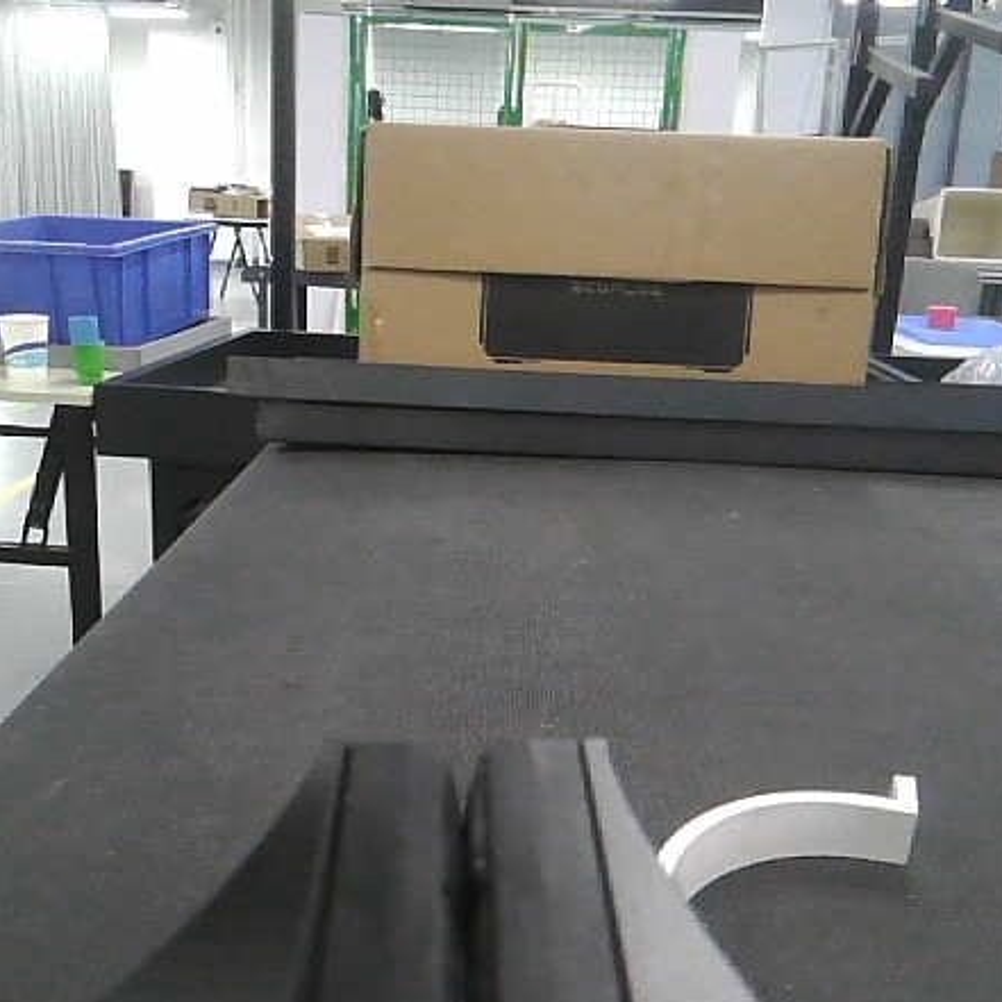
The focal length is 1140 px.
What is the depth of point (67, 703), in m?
0.538
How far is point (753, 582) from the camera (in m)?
0.719
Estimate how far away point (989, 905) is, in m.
0.398
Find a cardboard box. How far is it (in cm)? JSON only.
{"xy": [591, 251], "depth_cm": 101.0}
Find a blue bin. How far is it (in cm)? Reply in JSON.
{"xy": [137, 273], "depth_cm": 163.9}
